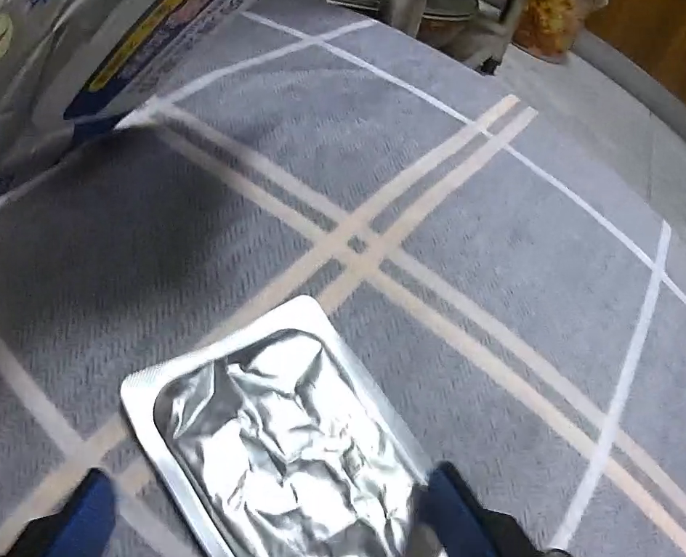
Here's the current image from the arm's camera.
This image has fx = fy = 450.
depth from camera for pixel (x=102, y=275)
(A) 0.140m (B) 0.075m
A
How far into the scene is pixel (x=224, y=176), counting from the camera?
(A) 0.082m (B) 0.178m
B
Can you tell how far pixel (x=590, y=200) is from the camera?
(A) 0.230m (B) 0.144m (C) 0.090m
A
